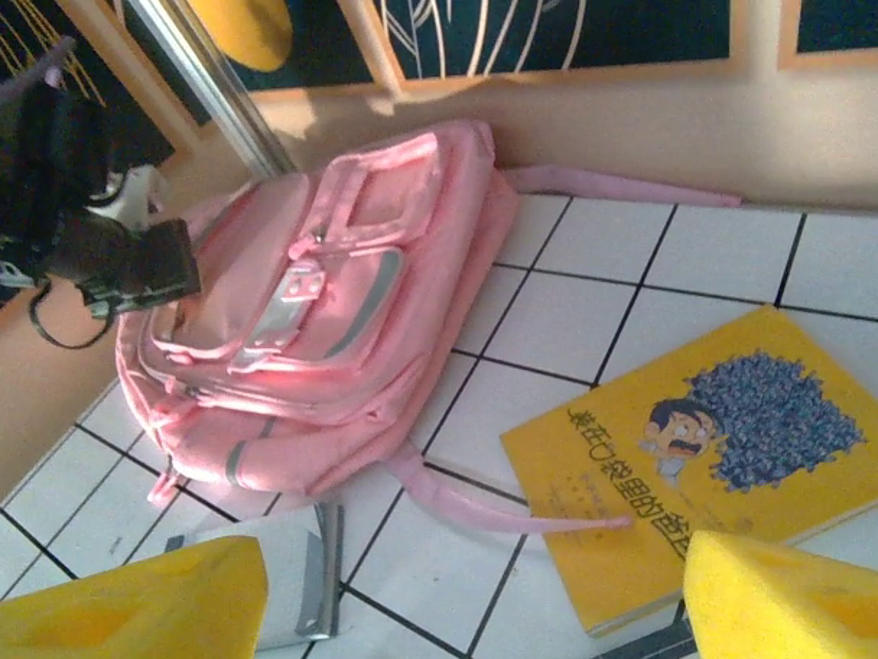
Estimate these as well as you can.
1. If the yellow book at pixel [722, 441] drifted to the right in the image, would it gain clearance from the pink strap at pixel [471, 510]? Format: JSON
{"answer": "yes"}
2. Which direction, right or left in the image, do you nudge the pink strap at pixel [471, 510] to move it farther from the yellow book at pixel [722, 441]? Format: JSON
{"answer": "left"}
